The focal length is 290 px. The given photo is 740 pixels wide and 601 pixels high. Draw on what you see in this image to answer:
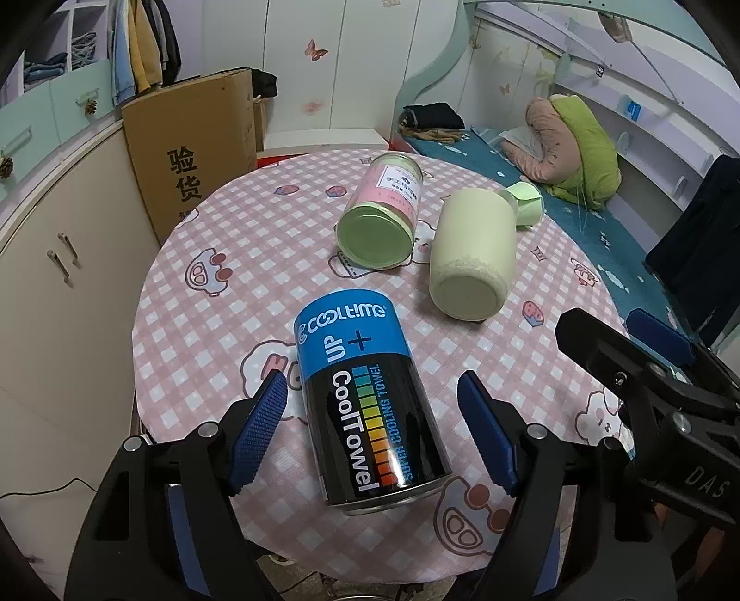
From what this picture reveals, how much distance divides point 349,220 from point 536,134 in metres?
1.591

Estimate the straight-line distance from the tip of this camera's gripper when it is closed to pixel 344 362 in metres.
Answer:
0.013

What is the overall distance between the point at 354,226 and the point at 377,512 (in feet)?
0.698

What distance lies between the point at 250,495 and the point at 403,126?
168.3 centimetres

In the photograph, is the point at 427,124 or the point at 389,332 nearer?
the point at 389,332

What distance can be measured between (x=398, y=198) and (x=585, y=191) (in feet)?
4.783

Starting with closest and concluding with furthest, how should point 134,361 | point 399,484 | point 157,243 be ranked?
point 399,484 → point 134,361 → point 157,243

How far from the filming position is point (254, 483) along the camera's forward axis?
138 millimetres

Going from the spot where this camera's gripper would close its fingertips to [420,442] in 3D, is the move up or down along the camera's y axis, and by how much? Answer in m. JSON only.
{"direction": "down", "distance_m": 0.027}

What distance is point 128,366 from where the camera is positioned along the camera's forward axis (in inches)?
27.47

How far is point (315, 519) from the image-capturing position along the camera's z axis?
0.129 meters

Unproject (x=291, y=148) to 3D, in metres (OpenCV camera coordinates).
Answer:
(-0.382, -0.741, 1.212)

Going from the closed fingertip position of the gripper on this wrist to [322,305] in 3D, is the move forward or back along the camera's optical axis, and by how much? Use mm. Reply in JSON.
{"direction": "forward", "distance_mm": 25}

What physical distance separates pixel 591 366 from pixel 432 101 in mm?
1855

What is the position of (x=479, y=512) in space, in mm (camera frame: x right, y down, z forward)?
(71, 136, 136)

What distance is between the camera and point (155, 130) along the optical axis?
0.622 metres

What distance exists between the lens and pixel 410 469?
0.103 meters

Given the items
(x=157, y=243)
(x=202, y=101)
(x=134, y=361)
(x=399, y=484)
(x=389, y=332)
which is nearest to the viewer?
(x=399, y=484)

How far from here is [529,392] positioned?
19.6cm

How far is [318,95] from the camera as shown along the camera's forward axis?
4.185 feet

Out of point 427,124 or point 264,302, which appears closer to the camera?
point 264,302

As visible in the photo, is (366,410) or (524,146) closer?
(366,410)

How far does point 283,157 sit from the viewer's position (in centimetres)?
119.3

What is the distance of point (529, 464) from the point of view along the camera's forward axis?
0.203ft

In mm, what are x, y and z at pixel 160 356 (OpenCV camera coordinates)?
(-167, 44, 181)

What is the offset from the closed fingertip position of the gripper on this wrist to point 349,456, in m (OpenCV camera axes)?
(-0.008, 0.031, -0.022)

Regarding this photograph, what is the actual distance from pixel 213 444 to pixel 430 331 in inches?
7.38
